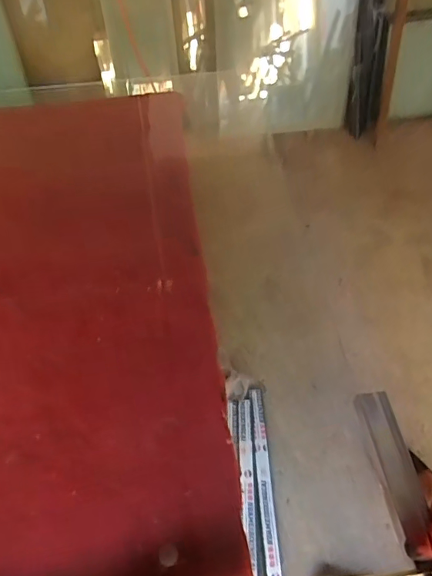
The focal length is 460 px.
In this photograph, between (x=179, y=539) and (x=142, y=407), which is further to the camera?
(x=142, y=407)

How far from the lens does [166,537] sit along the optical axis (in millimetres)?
554

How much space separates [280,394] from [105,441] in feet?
3.37

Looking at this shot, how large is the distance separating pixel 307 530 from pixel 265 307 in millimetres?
863

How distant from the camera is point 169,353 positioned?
724mm

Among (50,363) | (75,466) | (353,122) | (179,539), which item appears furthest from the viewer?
(353,122)

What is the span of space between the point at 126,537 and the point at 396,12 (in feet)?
8.73

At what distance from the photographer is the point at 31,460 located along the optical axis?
62.1 centimetres

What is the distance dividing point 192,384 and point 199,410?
0.141ft

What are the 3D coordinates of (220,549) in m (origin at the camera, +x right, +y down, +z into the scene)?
(0.006, 0.319, 0.541)

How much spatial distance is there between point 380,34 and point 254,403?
2.06 m

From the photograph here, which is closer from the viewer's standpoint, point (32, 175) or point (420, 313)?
point (32, 175)

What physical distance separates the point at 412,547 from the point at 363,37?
255.2 cm

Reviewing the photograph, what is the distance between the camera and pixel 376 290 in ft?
6.28

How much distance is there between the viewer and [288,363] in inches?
65.29

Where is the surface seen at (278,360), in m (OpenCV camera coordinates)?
(0.229, 0.270, 1.671)

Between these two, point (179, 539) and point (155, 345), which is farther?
point (155, 345)

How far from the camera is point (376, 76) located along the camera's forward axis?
258.7cm

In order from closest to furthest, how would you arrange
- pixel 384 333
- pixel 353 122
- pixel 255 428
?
1. pixel 255 428
2. pixel 384 333
3. pixel 353 122

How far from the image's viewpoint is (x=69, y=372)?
0.70 metres

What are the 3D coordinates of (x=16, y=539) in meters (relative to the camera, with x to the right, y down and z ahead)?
(-0.249, 0.315, 0.553)

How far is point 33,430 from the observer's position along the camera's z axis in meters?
0.65

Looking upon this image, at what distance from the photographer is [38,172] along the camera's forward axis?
153.5 centimetres
